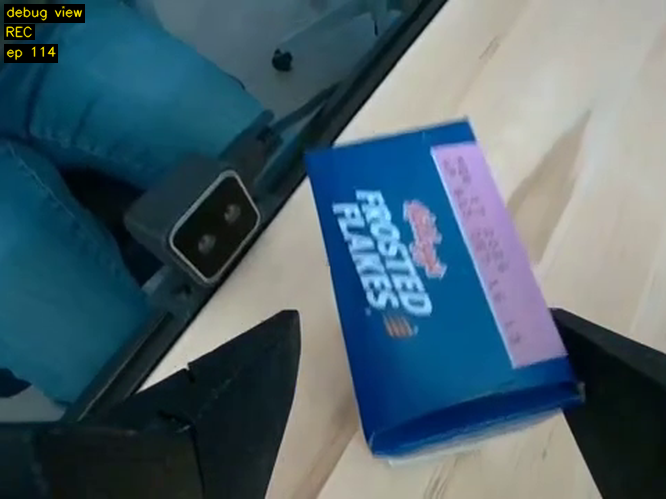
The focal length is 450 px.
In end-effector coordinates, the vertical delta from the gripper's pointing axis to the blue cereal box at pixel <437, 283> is 1.7 cm up.
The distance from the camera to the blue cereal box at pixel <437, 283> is 9.2 cm.
